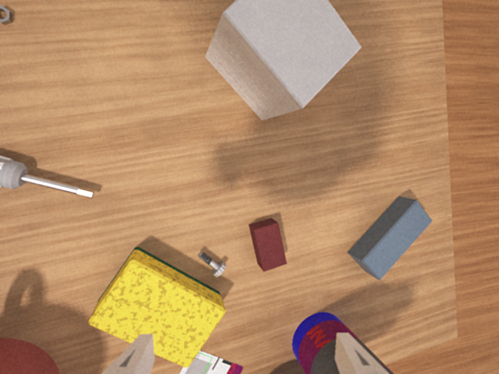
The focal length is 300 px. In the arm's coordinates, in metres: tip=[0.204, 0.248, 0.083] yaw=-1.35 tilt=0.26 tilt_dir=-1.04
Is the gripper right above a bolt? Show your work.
Bolt: at (213, 264)
Spot straight below the gripper: (201, 233)
Gap right in the picture ≈ 0.008 m
Gap up in the picture ≈ -0.024 m
Picture right, in the arm's axes = (cos(yaw), sin(yaw)) = (cos(-1.35), sin(-1.35)) = (0.219, -0.976)
Picture up, in the arm's axes = (-sin(yaw), cos(yaw)) = (0.976, 0.219)
Move = gap right × picture right + gap up × picture up = 0.008 × (0.219, -0.976) + (-0.024) × (0.976, 0.219) = (-0.022, -0.013) m
New position = tip + move = (0.204, 0.248) + (-0.022, -0.013) = (0.182, 0.235) m
Distance to move = √((-0.022)² + (-0.013)²) = 0.026 m
Lined up (within 0.02 m)? 0.026 ≥ 0.02, so no
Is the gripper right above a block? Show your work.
Block: at (267, 244)
Spot straight below the gripper: (201, 233)
Gap right in the picture ≈ 0.054 m
Gap up in the picture ≈ -0.008 m
Picture right, in the arm's axes = (cos(yaw), sin(yaw)) = (cos(-1.35), sin(-1.35)) = (0.219, -0.976)
Picture up, in the arm's axes = (-sin(yaw), cos(yaw)) = (0.976, 0.219)
Move = gap right × picture right + gap up × picture up = 0.054 × (0.219, -0.976) + (-0.008) × (0.976, 0.219) = (0.004, -0.054) m
New position = tip + move = (0.204, 0.248) + (0.004, -0.054) = (0.208, 0.194) m
Distance to move = √(0.004² + (-0.054)²) = 0.054 m
Lined up (within 0.02 m)? 0.054 ≥ 0.02, so no
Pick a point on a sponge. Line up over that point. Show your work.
Sponge: at (159, 307)
Spot straight below the gripper: (201, 233)
Gap right in the picture ≈ -0.036 m
Gap up in the picture ≈ -0.044 m
Picture right, in the arm's axes = (cos(yaw), sin(yaw)) = (cos(-1.35), sin(-1.35)) = (0.219, -0.976)
Picture up, in the arm's axes = (-sin(yaw), cos(yaw)) = (0.976, 0.219)
Move = gap right × picture right + gap up × picture up = -0.036 × (0.219, -0.976) + (-0.044) × (0.976, 0.219) = (-0.051, 0.025) m
New position = tip + move = (0.204, 0.248) + (-0.051, 0.025) = (0.153, 0.273) m
Distance to move = √((-0.051)² + 0.025²) = 0.057 m
Lined up already (within 0.02 m)? 0.057 ≥ 0.02, so no
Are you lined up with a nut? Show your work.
Nut: at (8, 17)
Spot straight below the gripper: (201, 233)
Gap right in the picture ≈ -0.126 m
Gap up in the picture ≈ 0.160 m
Picture right, in the arm's axes = (cos(yaw), sin(yaw)) = (cos(-1.35), sin(-1.35)) = (0.219, -0.976)
Picture up, in the arm's axes = (-sin(yaw), cos(yaw)) = (0.976, 0.219)
Move = gap right × picture right + gap up × picture up = -0.126 × (0.219, -0.976) + 0.160 × (0.976, 0.219) = (0.129, 0.158) m
New position = tip + move = (0.204, 0.248) + (0.129, 0.158) = (0.333, 0.406) m
Distance to move = √(0.129² + 0.158²) = 0.204 m
Lined up (within 0.02 m)? 0.204 ≥ 0.02, so no
